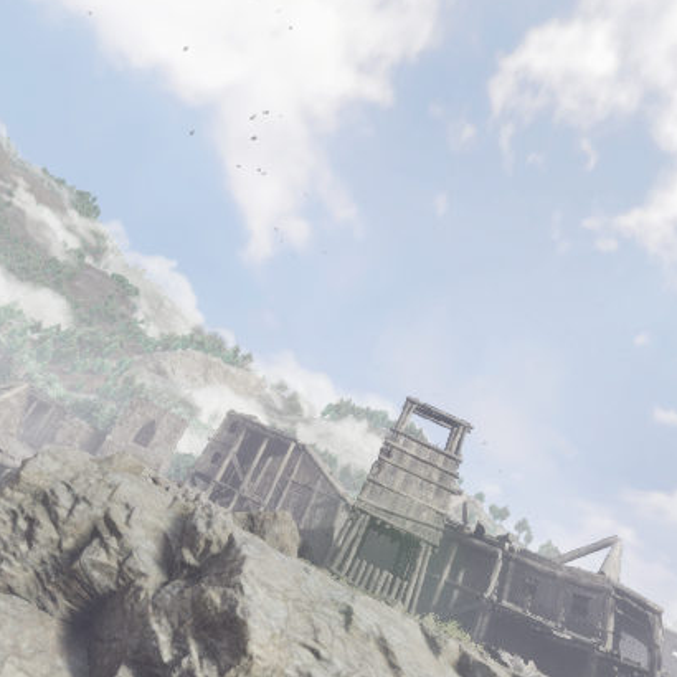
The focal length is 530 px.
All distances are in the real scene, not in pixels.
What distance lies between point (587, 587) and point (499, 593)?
13.8 feet

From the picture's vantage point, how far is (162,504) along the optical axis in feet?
53.6

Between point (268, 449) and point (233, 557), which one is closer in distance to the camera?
point (233, 557)

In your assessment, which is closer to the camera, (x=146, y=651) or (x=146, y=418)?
(x=146, y=651)

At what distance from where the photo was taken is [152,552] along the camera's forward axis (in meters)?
14.4

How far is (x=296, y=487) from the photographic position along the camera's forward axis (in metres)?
42.5

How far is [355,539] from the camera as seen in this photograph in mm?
21364

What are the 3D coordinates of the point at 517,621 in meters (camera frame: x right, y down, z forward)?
(8.74, 13.90, 25.39)

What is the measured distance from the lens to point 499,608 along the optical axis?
24225 millimetres

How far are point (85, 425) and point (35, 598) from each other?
44.2 meters

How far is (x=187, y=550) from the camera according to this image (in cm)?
1433

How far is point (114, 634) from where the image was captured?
42.4 ft

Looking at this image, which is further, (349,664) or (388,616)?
(388,616)

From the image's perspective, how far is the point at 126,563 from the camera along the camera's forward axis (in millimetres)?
13892

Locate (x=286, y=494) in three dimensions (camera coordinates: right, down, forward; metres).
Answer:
(-4.07, 12.72, 42.36)

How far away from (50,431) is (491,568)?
69.6 m

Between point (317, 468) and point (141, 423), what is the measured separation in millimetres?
21416

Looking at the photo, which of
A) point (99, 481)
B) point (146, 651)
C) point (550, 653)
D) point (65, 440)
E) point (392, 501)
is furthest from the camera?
point (65, 440)

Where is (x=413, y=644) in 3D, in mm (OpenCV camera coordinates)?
(2076, 8434, 14344)

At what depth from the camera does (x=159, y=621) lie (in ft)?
40.5

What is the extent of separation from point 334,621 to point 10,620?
310 inches

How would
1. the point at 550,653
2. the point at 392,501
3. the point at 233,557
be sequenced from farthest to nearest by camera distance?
the point at 550,653 → the point at 392,501 → the point at 233,557

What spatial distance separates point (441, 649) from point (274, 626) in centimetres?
585
